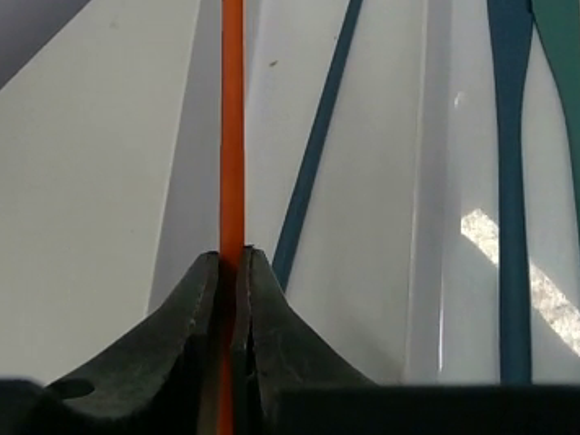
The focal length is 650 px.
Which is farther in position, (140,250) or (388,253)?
(140,250)

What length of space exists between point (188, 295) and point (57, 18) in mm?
262

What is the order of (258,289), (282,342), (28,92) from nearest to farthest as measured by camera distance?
(282,342)
(258,289)
(28,92)

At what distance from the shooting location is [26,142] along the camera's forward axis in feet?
0.969

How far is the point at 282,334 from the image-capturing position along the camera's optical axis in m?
0.094

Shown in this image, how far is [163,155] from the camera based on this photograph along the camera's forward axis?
25.8cm

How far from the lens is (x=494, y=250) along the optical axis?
192mm

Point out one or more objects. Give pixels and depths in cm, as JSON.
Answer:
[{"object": "navy knife", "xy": [510, 144], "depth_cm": 19.5}, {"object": "white tray", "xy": [432, 30], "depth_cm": 20.9}, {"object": "thin navy handle", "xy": [318, 136], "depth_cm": 22.5}, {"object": "teal knife", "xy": [579, 144], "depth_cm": 18.7}, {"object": "thin orange utensil", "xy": [232, 30], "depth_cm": 15.2}]

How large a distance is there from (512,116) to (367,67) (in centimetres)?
5.4

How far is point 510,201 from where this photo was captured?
0.626ft

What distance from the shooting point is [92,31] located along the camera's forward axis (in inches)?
11.61

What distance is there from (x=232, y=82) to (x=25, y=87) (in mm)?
195

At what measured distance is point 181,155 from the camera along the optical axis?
0.214 meters

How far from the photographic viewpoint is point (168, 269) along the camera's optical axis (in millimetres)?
210

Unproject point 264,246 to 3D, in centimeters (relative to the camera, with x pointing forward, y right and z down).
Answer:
(22.6, -0.9, 1.0)

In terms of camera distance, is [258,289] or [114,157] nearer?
[258,289]

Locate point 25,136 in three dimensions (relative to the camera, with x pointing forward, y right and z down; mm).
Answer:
(296, -125, -38)

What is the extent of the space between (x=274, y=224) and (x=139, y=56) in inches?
4.26
